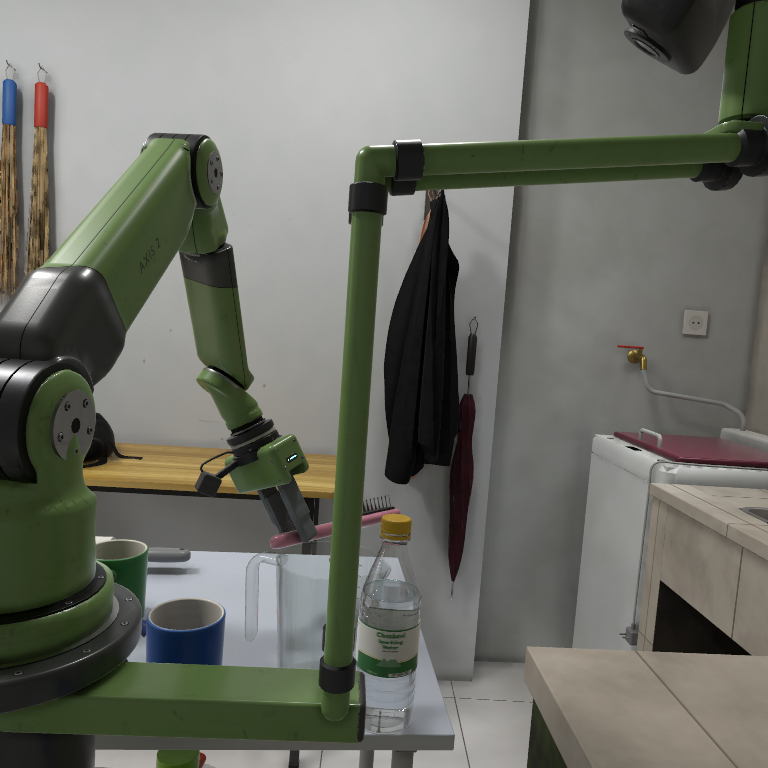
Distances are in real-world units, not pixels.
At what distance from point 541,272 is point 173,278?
3.939 ft

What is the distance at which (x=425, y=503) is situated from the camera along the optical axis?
207.4cm

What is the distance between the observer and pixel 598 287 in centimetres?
217.5

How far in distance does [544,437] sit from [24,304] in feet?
6.445

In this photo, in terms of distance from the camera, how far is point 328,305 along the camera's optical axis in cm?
200.1

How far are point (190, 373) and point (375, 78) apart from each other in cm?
107.2

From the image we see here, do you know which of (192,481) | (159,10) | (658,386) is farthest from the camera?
(658,386)

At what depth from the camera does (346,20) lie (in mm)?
1926

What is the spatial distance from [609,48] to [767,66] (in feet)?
6.483

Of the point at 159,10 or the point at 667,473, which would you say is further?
the point at 159,10

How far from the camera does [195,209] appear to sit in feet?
2.180

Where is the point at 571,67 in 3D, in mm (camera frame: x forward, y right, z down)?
(2104, 619, -1044)

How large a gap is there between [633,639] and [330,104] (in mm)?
1762

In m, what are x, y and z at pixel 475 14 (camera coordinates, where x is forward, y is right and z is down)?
(1.943, 0.279, -1.126)

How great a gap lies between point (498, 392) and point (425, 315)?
53.7 centimetres

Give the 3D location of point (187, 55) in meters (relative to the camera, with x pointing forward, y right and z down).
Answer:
(1.913, -0.590, -0.986)

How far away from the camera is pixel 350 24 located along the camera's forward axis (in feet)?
6.325

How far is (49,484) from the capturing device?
408mm

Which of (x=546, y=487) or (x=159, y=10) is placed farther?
(x=546, y=487)

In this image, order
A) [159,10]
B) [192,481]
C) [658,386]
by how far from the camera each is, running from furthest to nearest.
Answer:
[658,386], [159,10], [192,481]

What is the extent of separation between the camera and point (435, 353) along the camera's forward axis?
1728mm

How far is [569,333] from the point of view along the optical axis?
2184 millimetres

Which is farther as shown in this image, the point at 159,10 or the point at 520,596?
the point at 520,596
